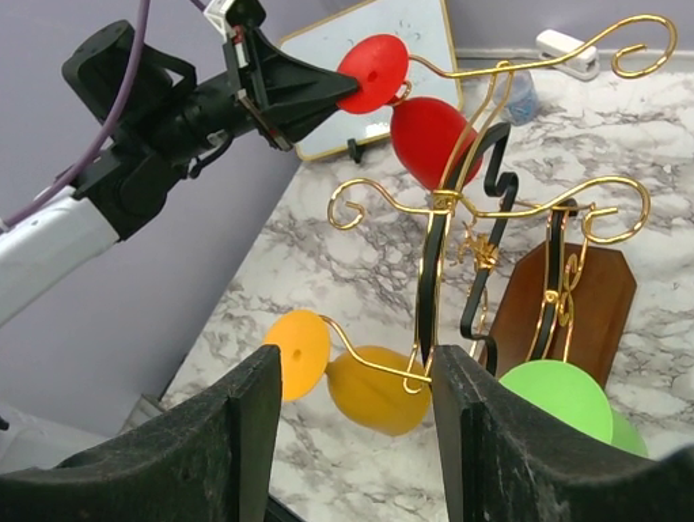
Let me know whether the surface at x=327, y=398 is farther from the camera than 160 centimeters.

No

Which is nearer in depth, the surface at x=75, y=329 or the surface at x=605, y=102?

The surface at x=605, y=102

How far away from the viewer does the surface at x=288, y=82 sit?

48 centimeters

